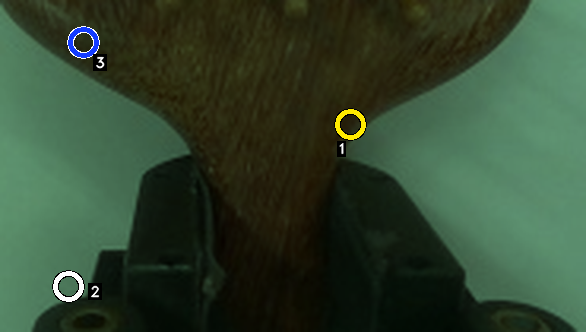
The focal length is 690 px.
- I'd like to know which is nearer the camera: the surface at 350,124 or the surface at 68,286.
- The surface at 350,124
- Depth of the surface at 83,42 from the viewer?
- 0.077 m
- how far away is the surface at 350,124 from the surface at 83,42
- 0.033 m
